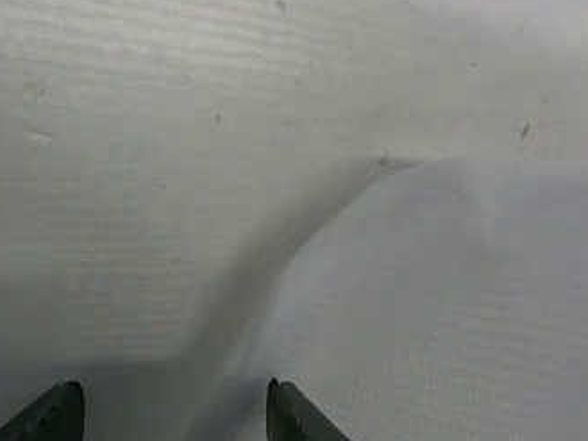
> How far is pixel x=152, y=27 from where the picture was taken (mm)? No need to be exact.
139 mm
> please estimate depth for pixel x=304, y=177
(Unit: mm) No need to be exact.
161 mm
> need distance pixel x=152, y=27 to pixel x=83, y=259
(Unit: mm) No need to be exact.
48 mm
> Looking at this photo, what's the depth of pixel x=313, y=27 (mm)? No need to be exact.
156 mm
